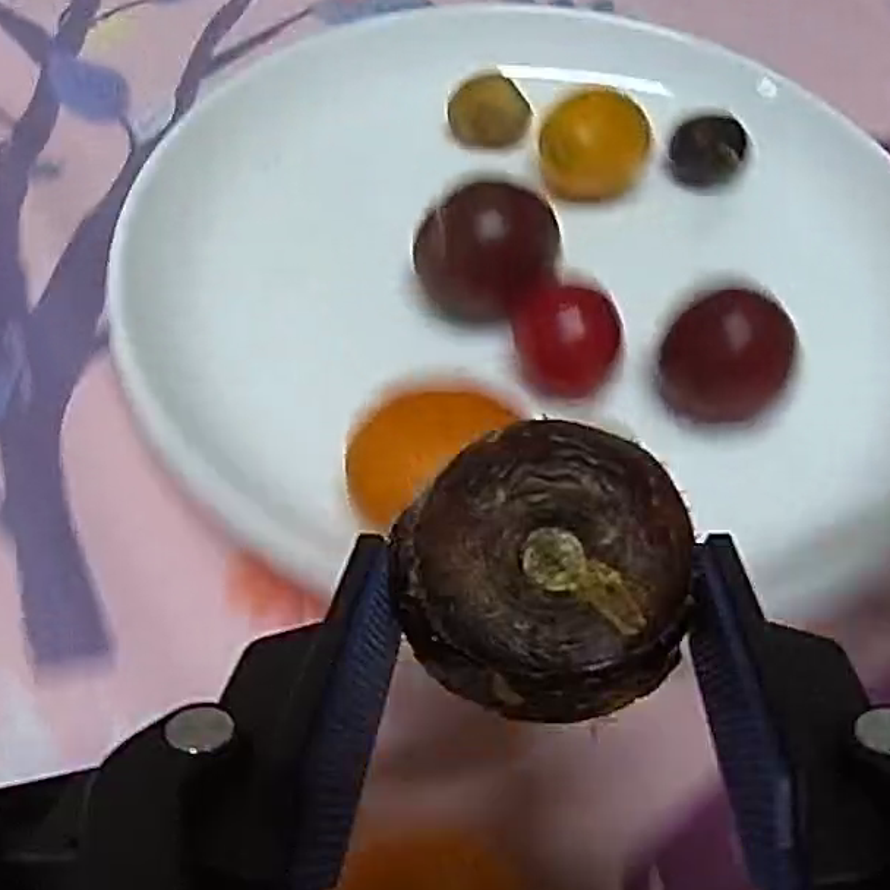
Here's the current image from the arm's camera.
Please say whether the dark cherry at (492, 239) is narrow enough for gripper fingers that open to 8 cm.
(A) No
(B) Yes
B
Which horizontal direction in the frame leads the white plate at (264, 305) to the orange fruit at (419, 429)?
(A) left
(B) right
B
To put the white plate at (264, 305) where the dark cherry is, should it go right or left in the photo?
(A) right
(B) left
A
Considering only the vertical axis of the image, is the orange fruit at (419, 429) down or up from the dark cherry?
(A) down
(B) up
A
